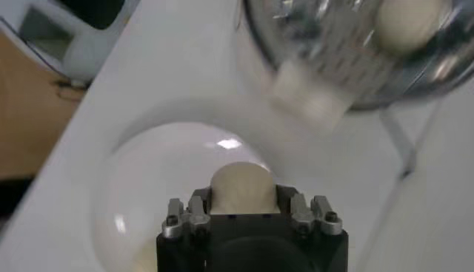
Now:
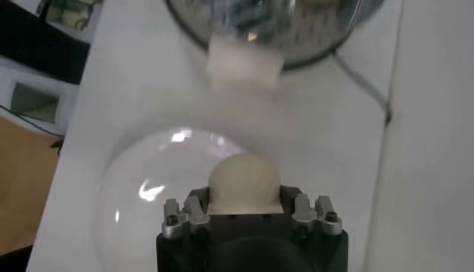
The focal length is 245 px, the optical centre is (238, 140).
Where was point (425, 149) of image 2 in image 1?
[430, 210]
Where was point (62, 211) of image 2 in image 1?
[62, 172]
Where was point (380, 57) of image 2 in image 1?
[419, 109]
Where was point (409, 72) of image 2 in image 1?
[440, 132]
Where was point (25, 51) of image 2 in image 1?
out of view
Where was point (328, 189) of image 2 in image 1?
hidden
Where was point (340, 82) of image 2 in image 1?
[374, 122]
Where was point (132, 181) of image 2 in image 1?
[142, 162]
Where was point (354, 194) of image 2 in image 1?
[352, 234]
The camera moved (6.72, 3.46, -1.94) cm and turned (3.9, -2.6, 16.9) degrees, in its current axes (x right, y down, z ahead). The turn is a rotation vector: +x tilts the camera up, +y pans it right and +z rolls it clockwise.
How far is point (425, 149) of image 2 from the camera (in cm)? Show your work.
In image 1: (430, 210)
Lens distortion: small
With the camera's turn undone = (430, 210) rotated by (-3.9, 2.6, -16.9) degrees = (467, 167)
Parallax in x = 467 - 425 = 42 px
Pixels from centre = 467 - 238 = 229 px
Depth = (focal length × move right - pixels from centre × move ahead) / parallax = (245 × 6.72 - 229 × (-1.94)) / 42 = (1646.4 - (-444.26)) / 42 = 2090.66 / 42 = 49.8 cm
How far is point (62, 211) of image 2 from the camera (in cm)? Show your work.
In image 1: (62, 172)
Lens distortion: small
With the camera's turn undone = (62, 172) rotated by (-3.9, 2.6, -16.9) degrees = (94, 236)
Parallax in x = 94 - 62 = 32 px
Pixels from centre = 94 - 238 = -144 px
Depth = (focal length × move right - pixels from centre × move ahead) / parallax = (245 × 6.72 - (-144) × (-1.94)) / 32 = (1646.4 - 279.36) / 32 = 1367.04 / 32 = 42.7 cm
